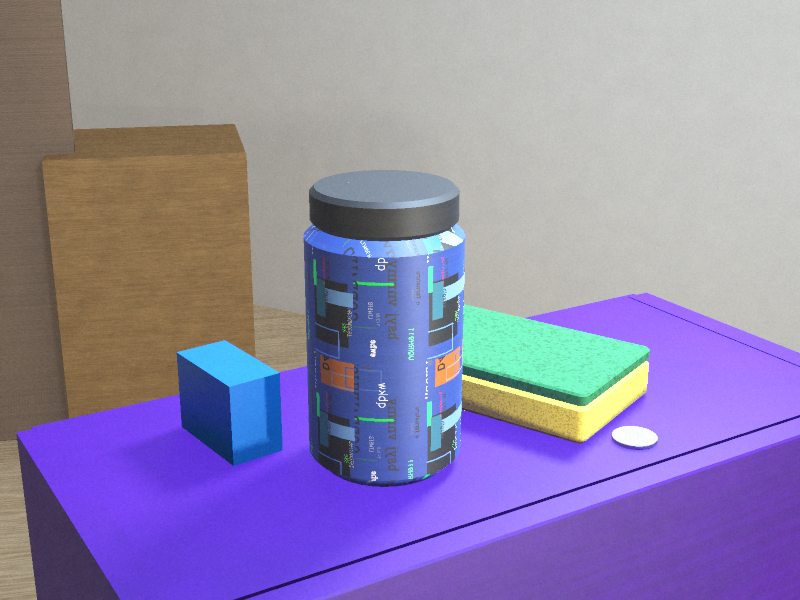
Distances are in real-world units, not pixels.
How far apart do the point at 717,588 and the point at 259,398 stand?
22.2cm

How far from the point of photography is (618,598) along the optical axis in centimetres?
45.7

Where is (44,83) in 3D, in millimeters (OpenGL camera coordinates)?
(-934, 569, -2880)

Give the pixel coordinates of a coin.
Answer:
[634, 437]

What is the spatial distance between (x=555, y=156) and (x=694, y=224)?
1.603ft

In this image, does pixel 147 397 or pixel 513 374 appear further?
pixel 147 397

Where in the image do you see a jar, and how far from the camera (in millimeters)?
(384, 325), 417 millimeters

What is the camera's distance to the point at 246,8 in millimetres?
3926

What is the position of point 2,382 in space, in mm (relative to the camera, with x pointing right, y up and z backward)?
(-1131, -235, -3116)

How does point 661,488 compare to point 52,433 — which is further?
point 52,433

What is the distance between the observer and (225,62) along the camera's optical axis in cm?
404.1

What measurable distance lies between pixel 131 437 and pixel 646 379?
0.797 feet

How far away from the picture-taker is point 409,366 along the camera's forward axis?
424mm

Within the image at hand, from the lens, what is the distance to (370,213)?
406 mm

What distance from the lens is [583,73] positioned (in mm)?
3376

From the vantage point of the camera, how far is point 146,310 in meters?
3.053

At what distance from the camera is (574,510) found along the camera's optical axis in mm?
429

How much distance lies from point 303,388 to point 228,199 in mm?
2517

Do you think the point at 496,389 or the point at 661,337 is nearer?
the point at 496,389
